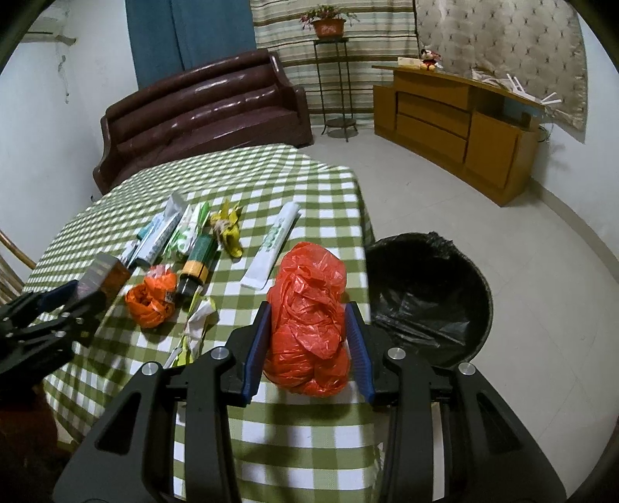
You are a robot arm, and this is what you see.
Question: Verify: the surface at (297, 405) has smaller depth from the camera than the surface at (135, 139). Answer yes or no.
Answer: yes

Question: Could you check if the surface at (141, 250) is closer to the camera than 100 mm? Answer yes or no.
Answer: no

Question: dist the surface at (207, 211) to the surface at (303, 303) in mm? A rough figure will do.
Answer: 214 mm

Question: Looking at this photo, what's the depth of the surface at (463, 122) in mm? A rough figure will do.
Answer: 1073 mm or so.

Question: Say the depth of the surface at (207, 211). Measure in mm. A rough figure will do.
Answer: Somewhere near 269 mm.

